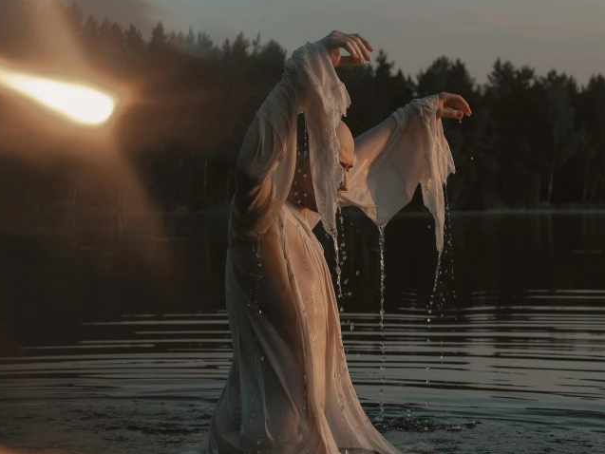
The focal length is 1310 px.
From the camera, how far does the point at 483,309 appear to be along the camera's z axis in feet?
69.2

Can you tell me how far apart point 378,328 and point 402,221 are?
186 feet

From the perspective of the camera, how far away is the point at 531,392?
500 inches

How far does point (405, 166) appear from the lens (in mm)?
10203

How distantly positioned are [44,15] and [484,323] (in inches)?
2495

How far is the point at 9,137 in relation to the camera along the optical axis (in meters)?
69.2

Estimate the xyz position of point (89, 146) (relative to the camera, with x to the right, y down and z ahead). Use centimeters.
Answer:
(-1256, -474, 7726)

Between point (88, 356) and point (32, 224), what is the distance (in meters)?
54.2

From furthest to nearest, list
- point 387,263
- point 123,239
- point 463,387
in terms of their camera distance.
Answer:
point 123,239 → point 387,263 → point 463,387

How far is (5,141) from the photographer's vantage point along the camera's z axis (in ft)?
225

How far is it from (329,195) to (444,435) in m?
3.01

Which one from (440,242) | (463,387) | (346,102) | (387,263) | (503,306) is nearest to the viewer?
(346,102)

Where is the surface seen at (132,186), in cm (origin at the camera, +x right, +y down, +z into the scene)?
(-1039, -247, 7998)

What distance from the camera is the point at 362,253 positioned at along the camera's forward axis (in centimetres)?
3836

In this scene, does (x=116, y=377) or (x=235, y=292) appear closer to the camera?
(x=235, y=292)

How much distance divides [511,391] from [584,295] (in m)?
11.0

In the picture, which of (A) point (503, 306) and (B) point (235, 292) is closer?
(B) point (235, 292)

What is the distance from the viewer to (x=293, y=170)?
8676 mm

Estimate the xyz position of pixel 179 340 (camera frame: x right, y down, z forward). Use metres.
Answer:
(-1.61, 1.48, 17.05)

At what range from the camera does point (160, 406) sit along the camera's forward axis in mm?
12104

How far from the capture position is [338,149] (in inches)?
334

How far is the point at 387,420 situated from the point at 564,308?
10364 mm

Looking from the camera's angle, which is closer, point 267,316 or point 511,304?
point 267,316
